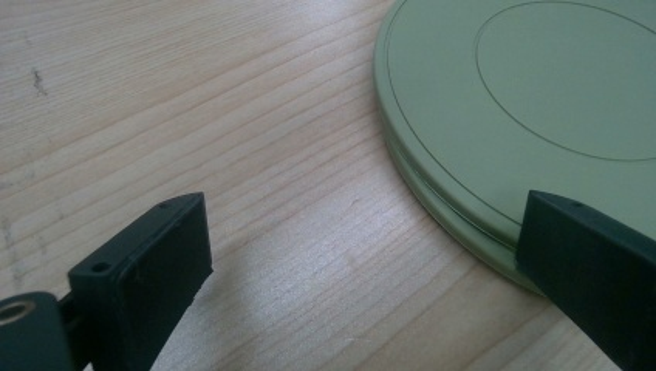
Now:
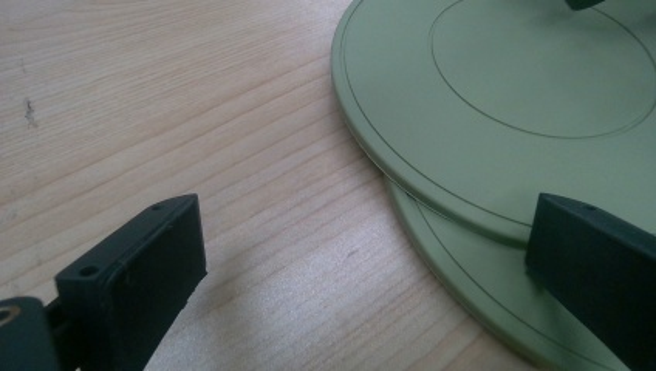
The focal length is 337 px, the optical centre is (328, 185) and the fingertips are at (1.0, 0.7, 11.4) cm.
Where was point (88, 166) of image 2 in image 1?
[101, 129]
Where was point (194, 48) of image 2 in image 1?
[196, 21]
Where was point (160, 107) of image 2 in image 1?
[166, 75]
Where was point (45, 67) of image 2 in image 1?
[48, 39]
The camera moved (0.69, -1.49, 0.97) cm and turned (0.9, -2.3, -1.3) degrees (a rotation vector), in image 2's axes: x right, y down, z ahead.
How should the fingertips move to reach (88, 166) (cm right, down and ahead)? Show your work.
In image 1: (101, 129)
Lens distortion: small
With the camera's turn undone = (101, 129) rotated by (-0.9, 2.3, 1.3) degrees = (122, 131)
Parallax in y = 131 - 166 = -35 px
Pixels from centre = 131 - 185 = -54 px
Depth = (focal length * move down - pixels from centre * move ahead) / parallax = (337 * (-1.49) - (-54) * 0.97) / (-35) = (-502.13 - (-52.38)) / (-35) = -449.75 / (-35) = 12.8 cm
Right of the camera = (x - centre x) * depth / focal length = (88 - 328) * 12.8 / 337 = -9.1 cm
Down from the camera = (y - centre y) * depth / focal length = (166 - 185) * 12.8 / 337 = -0.7 cm
From the fingertips = (right, down, depth) - fingertips = (-9.1, -0.7, 12.8) - (1.0, 0.7, 11.4) = (-10.1, -1.4, 1.4) cm
Between the fingers? no
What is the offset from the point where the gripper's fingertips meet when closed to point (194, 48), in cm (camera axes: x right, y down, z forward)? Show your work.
In image 1: (196, 21)
Lens distortion: small
With the camera's turn undone = (196, 21) rotated by (-0.9, 2.3, 1.3) degrees = (216, 27)
Parallax in x = 216 - 194 = 22 px
Pixels from centre = 216 - 328 = -112 px
Depth = (focal length * move right - pixels from centre * move ahead) / parallax = (337 * 0.69 - (-112) * 0.97) / 22 = (232.53 - (-108.64)) / 22 = 341.17 / 22 = 15.5 cm
Right of the camera = (x - centre x) * depth / focal length = (194 - 328) * 15.5 / 337 = -6.2 cm
Down from the camera = (y - centre y) * depth / focal length = (48 - 185) * 15.5 / 337 = -6.3 cm
From the fingertips = (right, down, depth) - fingertips = (-6.2, -6.3, 15.5) - (1.0, 0.7, 11.4) = (-7.2, -7.0, 4.1) cm
Between the fingers? no
